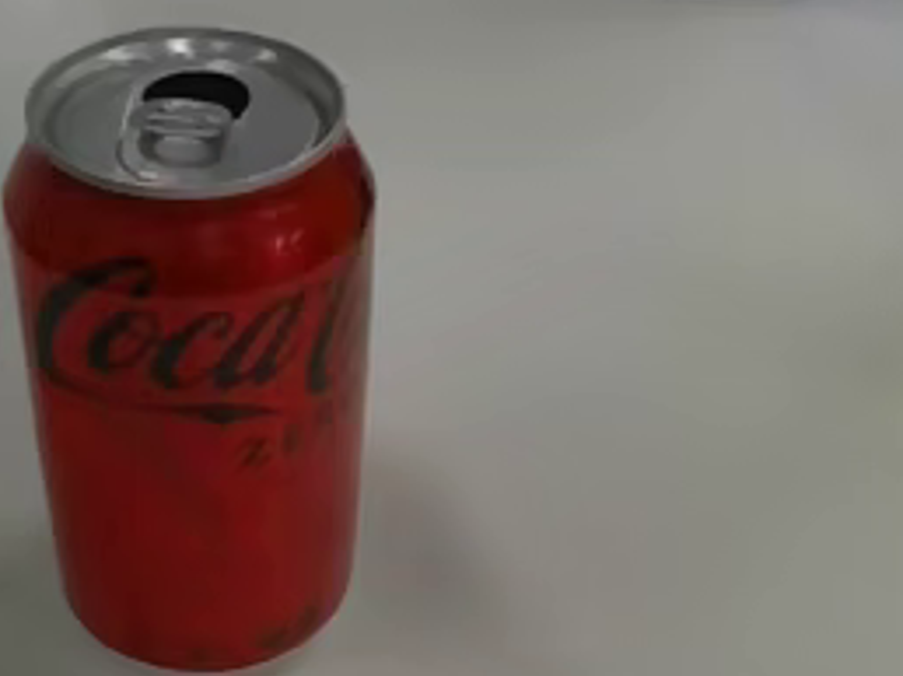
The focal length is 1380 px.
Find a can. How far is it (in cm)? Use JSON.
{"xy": [194, 359], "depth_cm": 22.9}
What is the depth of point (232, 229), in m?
0.219
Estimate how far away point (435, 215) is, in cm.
43.3
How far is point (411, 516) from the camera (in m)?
0.334
